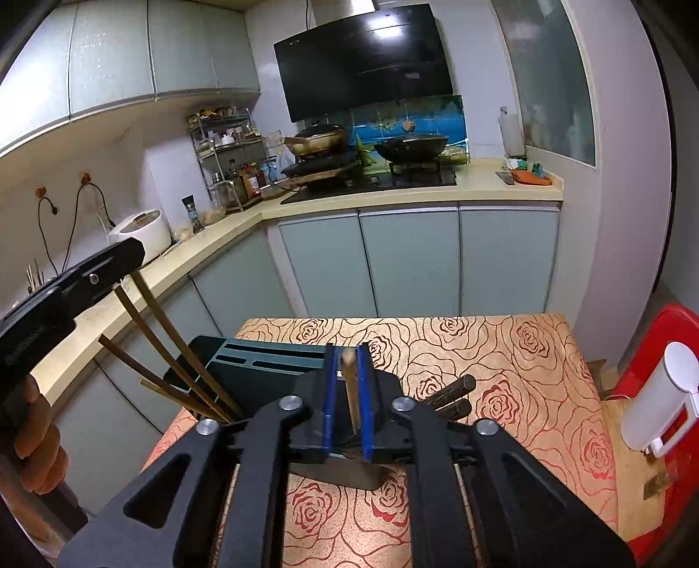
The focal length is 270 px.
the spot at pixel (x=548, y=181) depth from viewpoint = 27.6 inches
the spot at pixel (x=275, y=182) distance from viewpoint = 53.4 inches
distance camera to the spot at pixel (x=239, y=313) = 39.7 inches
